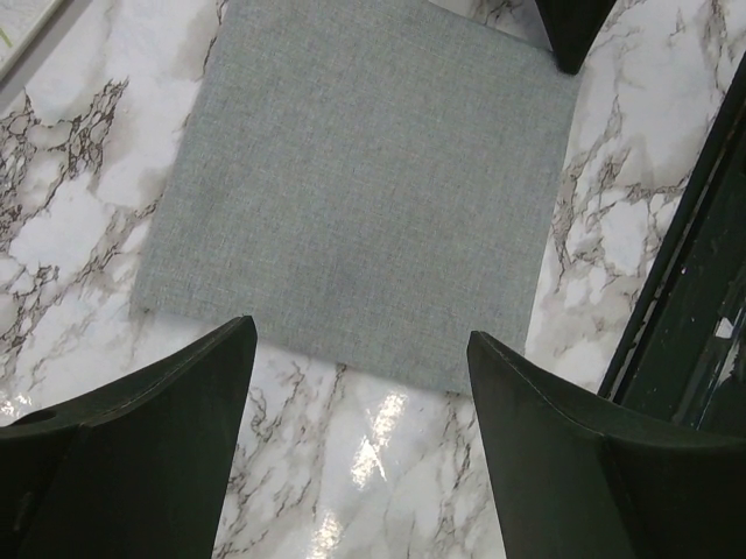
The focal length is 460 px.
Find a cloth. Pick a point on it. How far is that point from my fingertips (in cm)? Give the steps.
Where the fingertips would meet: at (356, 342), depth ≈ 14.9 cm
Cloth: at (358, 200), depth ≈ 30.0 cm
Ahead = object depth − fingertip depth = 30.0 − 14.9 = 15.1 cm
Right of the fingertips ≈ -0.5 cm
Down from the fingertips ≈ -7.4 cm
Distance = √(ahead² + right² + down²) = √(15.1² + (-0.5)² + (-7.4)²) = 16.8 cm
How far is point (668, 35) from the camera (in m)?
0.354
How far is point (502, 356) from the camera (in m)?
0.116
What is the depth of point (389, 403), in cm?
29.6
